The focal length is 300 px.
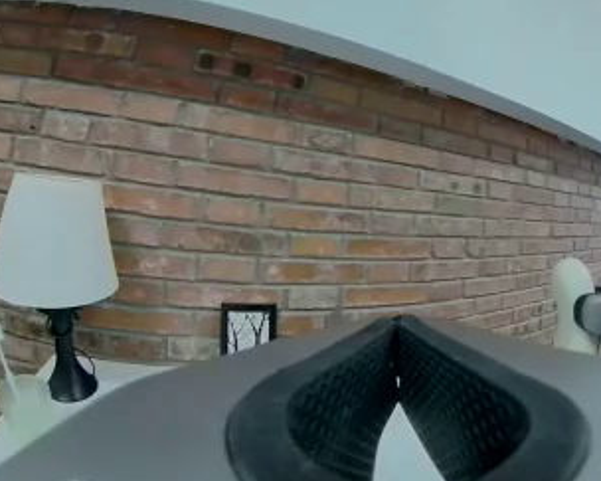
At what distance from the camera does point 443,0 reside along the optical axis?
1.551ft

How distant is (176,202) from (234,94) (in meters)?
0.239

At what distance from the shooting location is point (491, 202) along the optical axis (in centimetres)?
74.2

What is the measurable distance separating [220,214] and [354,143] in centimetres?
32.1

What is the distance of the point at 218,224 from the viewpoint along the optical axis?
61.2 centimetres

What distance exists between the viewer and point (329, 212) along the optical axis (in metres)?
0.651

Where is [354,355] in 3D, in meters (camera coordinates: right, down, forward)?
(0.015, 0.034, 0.088)

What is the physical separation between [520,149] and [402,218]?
50.6 cm

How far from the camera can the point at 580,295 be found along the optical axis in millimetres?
140

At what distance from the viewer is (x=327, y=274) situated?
67.3 cm

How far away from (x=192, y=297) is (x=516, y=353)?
624 mm

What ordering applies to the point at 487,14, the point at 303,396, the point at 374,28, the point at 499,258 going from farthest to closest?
the point at 499,258 → the point at 487,14 → the point at 374,28 → the point at 303,396

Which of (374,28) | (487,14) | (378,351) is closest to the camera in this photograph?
(378,351)

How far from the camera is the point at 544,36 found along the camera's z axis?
0.541 meters

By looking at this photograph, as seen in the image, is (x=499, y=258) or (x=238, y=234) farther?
(x=499, y=258)

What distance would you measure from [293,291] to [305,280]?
0.036 metres

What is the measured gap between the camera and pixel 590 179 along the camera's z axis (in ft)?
2.806

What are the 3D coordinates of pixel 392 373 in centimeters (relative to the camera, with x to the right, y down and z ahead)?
(3.0, 4.9, 10.2)

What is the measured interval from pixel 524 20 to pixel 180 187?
3.194ft

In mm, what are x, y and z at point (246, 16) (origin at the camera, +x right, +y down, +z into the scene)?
(-117, -371, 440)

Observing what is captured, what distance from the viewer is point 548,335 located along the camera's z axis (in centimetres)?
90.8

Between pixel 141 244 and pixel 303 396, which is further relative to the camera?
pixel 141 244

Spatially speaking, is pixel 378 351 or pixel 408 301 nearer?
pixel 378 351
